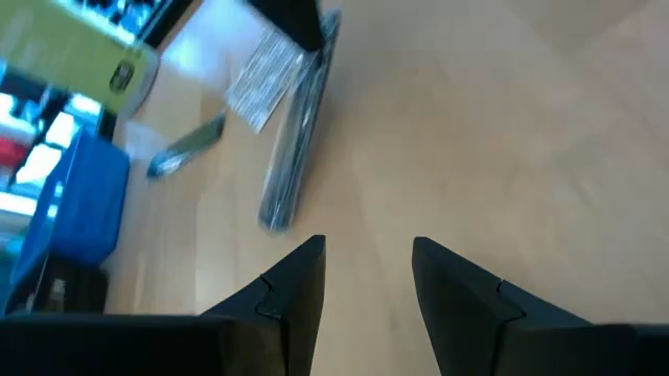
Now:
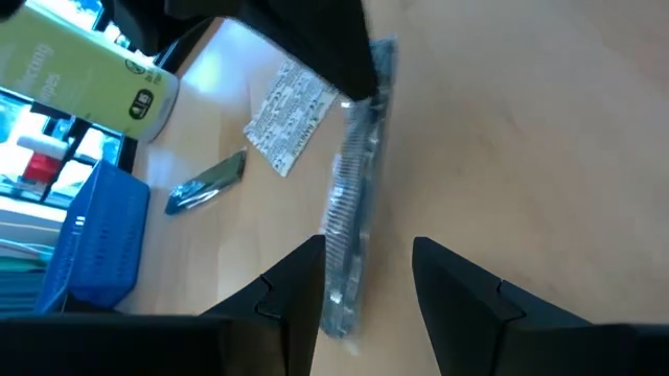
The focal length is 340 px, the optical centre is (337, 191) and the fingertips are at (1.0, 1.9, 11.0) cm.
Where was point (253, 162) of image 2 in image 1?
[231, 123]
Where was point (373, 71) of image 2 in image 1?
[321, 33]
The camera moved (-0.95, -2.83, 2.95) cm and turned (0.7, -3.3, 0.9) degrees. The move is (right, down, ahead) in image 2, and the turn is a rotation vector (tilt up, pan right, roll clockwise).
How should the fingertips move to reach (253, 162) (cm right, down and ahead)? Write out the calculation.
In image 1: (231, 123)
Lens distortion: small
Without the rotation = (231, 123) rotated by (-0.7, 3.3, -0.9) degrees = (251, 130)
Disparity in y = 130 − 162 = -32 px
Pixels from centre = 130 − 191 = -61 px
Depth = (focal length × move down − pixels from centre × move ahead) ÷ disparity = (340 × (-2.83) − (-61) × 2.95) ÷ (-32) = (-962.2 − (-179.95)) ÷ (-32) = -782.25 ÷ (-32) = 24.4 cm
Right of the camera = (x − centre x) × depth ÷ focal length = (253 − 337) × 24.4 ÷ 340 = -6.0 cm
Down from the camera = (y − centre y) × depth ÷ focal length = (162 − 191) × 24.4 ÷ 340 = -2.1 cm
Offset = (right, down, depth) − fingertips = (-6.0, -2.1, 24.4) − (1.0, 1.9, 11.0) = (-7.0, -4.0, 13.4) cm
Between the fingers? no
